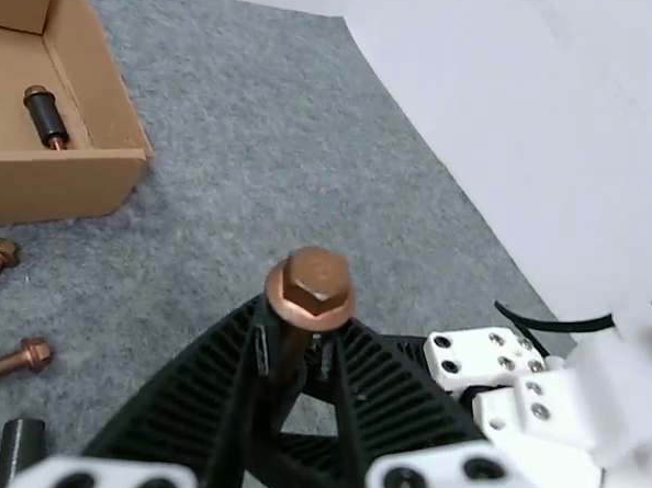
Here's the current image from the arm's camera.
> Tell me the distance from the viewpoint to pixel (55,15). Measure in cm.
About 39.2 cm
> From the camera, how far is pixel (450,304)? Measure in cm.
About 53.8 cm
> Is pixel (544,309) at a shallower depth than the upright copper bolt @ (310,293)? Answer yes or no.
No
